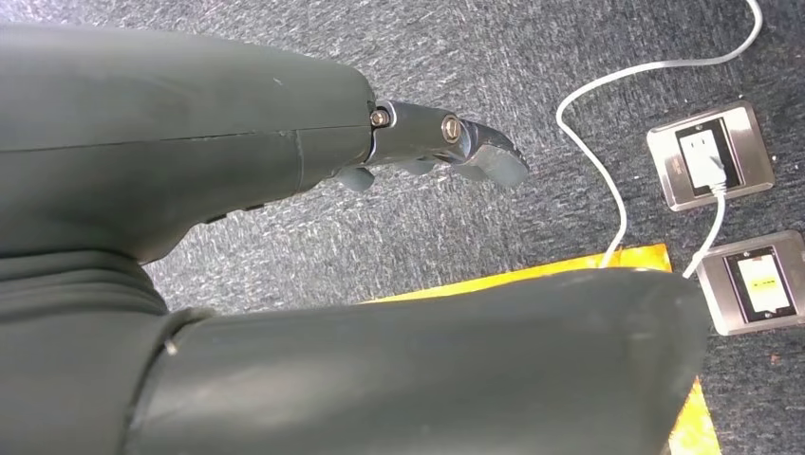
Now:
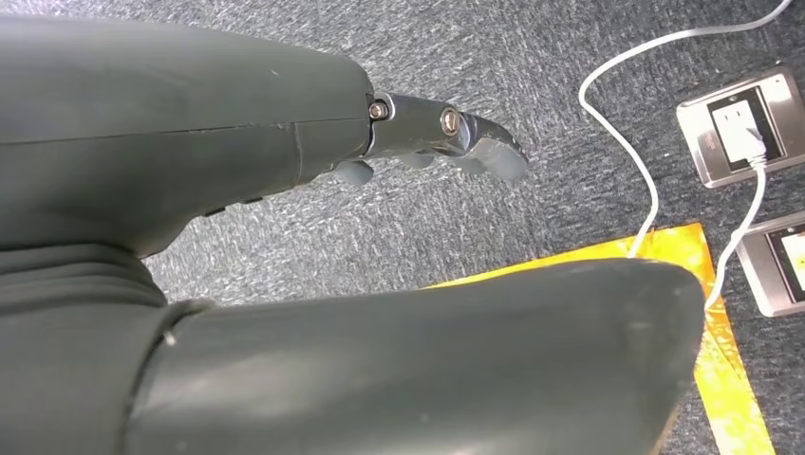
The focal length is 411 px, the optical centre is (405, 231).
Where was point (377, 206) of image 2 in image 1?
[357, 212]
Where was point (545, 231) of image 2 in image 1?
[519, 245]
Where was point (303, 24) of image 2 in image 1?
[292, 28]
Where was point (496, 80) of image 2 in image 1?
[479, 95]
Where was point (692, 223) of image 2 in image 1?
[657, 243]
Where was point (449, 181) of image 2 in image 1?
[429, 191]
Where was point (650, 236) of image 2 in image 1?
[618, 254]
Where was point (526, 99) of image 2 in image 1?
[506, 115]
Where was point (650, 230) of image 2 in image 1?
[618, 249]
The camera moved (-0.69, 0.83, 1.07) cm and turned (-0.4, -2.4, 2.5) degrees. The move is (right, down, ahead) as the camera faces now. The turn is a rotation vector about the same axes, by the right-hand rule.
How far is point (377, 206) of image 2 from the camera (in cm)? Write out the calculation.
Match in image 1: (357, 212)
Lens distortion: small
Without the rotation = (357, 212) rotated by (0.4, 2.4, -2.5) degrees = (374, 211)
Disparity in y = 211 - 206 = 5 px, too small to triangulate
Depth by eye ~ 71.7 cm
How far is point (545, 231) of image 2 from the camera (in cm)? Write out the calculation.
Match in image 1: (519, 245)
Lens distortion: small
Without the rotation = (519, 245) rotated by (0.4, 2.4, -2.5) degrees = (538, 237)
Disparity in x = 538 - 545 = -7 px, too small to triangulate
Depth by eye ~ 60.4 cm
